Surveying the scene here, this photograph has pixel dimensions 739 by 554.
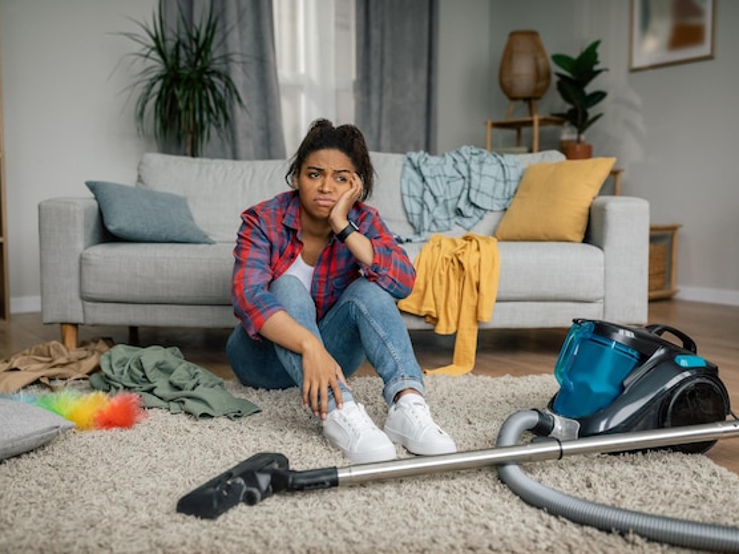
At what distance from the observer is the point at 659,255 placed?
4244 millimetres

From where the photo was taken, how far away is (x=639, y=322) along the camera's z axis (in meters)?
2.61

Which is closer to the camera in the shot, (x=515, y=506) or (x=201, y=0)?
(x=515, y=506)

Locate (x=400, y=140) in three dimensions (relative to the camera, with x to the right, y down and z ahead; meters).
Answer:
(0.23, -0.99, 5.22)

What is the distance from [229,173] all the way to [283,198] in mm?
1592

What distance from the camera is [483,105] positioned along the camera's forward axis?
18.7 ft

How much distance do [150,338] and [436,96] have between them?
125 inches

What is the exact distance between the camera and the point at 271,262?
5.56 ft

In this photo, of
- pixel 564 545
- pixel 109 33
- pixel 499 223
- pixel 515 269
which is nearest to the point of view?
pixel 564 545

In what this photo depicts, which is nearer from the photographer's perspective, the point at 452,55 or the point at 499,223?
the point at 499,223

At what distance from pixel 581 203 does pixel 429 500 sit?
1.83m

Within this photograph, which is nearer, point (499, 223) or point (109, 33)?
point (499, 223)

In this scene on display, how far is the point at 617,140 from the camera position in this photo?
470 cm

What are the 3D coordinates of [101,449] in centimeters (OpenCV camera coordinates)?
(-56, 36, 150)

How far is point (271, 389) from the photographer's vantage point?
200 cm

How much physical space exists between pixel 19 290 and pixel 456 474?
10.8 ft

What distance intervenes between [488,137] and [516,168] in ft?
5.93

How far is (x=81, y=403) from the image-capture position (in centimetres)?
169

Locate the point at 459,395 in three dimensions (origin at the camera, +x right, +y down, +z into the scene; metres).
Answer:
(0.25, 0.33, 1.98)

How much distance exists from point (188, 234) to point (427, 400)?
4.34 ft

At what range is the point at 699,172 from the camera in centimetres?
425

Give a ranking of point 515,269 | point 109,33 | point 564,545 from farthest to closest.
point 109,33, point 515,269, point 564,545

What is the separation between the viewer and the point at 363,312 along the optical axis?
1.57m
